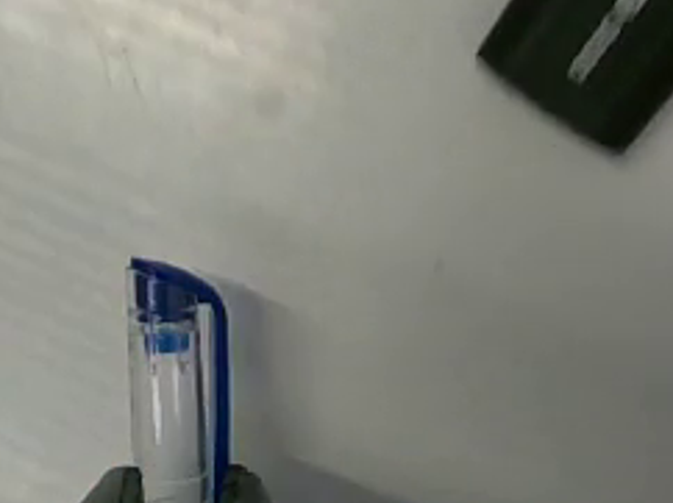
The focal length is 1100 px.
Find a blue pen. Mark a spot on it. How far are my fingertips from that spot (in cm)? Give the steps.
Where the fingertips would meet: pixel (181, 499), depth ≈ 14.9 cm
Blue pen: pixel (179, 379), depth ≈ 15.0 cm
Ahead = object depth - fingertip depth = 15.0 - 14.9 = 0.1 cm
Right of the fingertips ≈ 0.0 cm
Down from the fingertips ≈ -1.6 cm
Distance = sqrt(ahead^2 + right^2 + down^2) = sqrt(0.1^2 + 0.0^2 + (-1.6)^2) = 1.6 cm
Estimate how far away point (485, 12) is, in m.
0.15
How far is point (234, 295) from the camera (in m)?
0.16
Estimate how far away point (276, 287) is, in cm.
15.9
